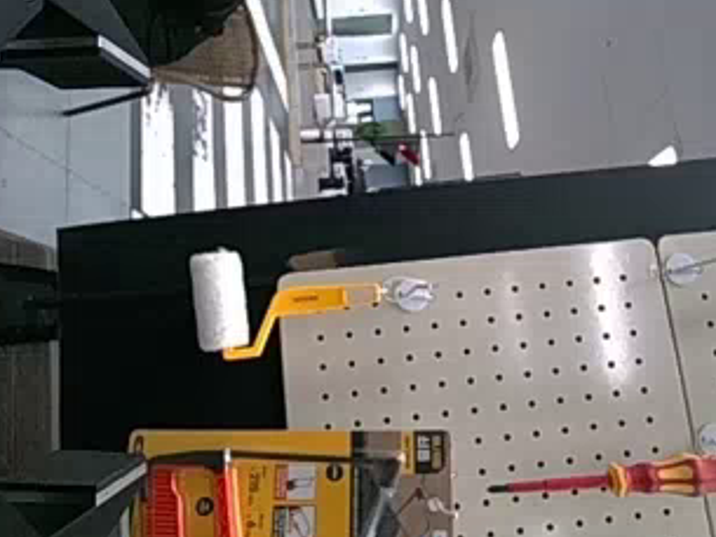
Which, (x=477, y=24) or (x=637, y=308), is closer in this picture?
(x=637, y=308)

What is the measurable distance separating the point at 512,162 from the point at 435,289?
12.065ft

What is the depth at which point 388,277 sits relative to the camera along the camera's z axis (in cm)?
52.3

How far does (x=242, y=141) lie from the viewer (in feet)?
14.61

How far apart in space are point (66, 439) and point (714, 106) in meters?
2.46

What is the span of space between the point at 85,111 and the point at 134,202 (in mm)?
523

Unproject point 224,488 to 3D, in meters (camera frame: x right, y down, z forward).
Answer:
(-0.110, 0.182, 0.425)

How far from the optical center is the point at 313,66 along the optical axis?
6341mm

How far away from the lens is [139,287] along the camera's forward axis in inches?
23.42

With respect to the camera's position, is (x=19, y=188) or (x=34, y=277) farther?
(x=19, y=188)

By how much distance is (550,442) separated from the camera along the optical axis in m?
0.48

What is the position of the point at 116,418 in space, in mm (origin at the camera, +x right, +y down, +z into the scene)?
(-265, 166, 575)

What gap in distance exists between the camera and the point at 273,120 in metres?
5.50

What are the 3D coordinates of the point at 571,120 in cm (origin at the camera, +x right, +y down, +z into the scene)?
(134.7, -93.5, 311.0)

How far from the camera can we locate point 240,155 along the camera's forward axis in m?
4.33

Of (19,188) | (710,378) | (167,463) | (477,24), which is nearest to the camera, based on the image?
(167,463)

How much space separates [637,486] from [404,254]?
31.5 centimetres

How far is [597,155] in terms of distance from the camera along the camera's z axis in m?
2.87

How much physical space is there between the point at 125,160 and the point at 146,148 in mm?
230

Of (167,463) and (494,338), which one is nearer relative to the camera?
(167,463)

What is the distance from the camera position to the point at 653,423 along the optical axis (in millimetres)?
482

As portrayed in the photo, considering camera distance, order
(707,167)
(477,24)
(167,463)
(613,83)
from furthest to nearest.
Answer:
(477,24) → (613,83) → (707,167) → (167,463)

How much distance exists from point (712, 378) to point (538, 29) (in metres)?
3.58
